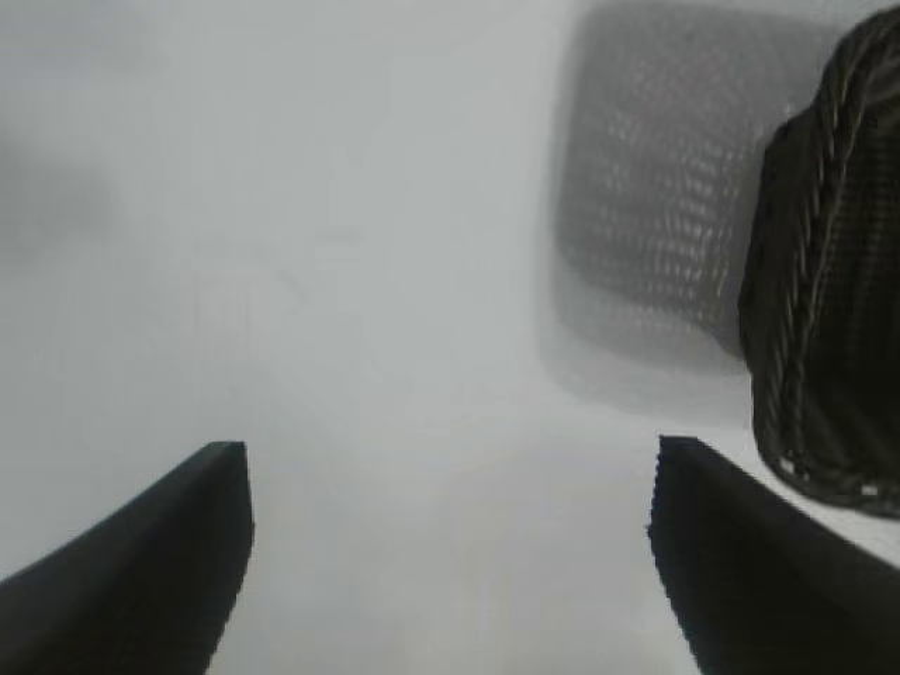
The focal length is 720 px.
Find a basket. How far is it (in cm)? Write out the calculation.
Location: (807, 443)
Opposite edges: (819, 89), (819, 501)
Size in the image = 501 − 89 = 412 px
True size ≈ 15.9 cm
Distance = focal length × true size / size in the image = 720 × 15.9 / 412 = 27.8 cm
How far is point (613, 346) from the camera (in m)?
0.377
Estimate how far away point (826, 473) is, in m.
0.287
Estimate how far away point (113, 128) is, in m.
0.352
